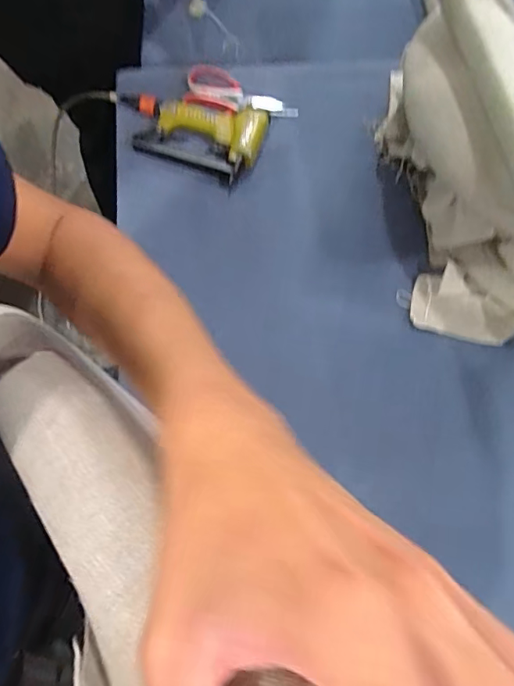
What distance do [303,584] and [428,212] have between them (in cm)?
68.8

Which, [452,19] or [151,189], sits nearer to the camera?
[452,19]

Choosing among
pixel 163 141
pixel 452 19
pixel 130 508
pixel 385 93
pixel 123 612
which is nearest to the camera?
pixel 123 612

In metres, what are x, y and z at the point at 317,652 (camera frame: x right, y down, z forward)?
(0.014, 0.071, 0.116)

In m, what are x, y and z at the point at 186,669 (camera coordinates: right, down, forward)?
(-0.019, 0.089, 0.139)

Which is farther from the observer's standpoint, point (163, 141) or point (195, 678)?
point (163, 141)

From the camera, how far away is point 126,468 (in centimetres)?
24.0

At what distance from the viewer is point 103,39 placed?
895mm

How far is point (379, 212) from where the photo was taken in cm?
79.7

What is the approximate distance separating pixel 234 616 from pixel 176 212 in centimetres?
76.8

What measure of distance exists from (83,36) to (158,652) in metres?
1.014

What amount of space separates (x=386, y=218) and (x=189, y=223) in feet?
1.032

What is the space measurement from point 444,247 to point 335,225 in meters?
0.167

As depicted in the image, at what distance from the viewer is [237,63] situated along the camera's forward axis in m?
0.925

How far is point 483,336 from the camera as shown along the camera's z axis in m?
0.749

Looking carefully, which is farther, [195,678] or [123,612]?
[123,612]

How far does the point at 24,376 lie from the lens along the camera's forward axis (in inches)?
12.58

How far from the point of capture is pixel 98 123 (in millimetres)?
1058

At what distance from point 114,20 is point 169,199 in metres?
0.346

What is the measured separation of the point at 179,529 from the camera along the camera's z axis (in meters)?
0.168

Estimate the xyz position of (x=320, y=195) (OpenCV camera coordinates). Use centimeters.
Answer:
(10.2, -23.7, 81.9)

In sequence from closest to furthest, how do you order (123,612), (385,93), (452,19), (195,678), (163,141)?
1. (195,678)
2. (123,612)
3. (452,19)
4. (163,141)
5. (385,93)

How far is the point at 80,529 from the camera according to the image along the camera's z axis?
0.727ft
